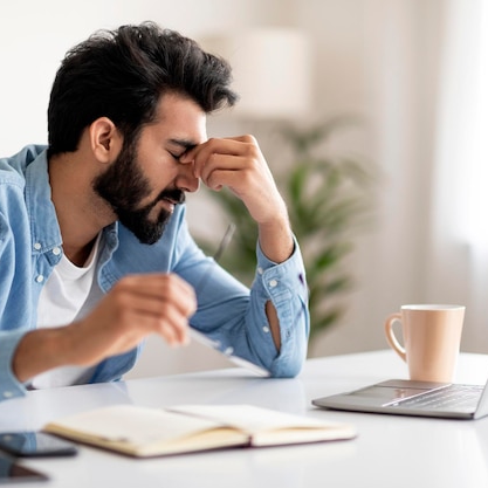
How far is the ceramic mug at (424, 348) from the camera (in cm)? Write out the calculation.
Endpoints: (384, 331), (462, 331)
True size ≈ 11.7 cm
Apparent size = 462 - 384 = 78 px
Focal length ≈ 1090 px
Distance = focal length * true size / apparent size = 1090 * 11.7 / 78 = 163.5 cm
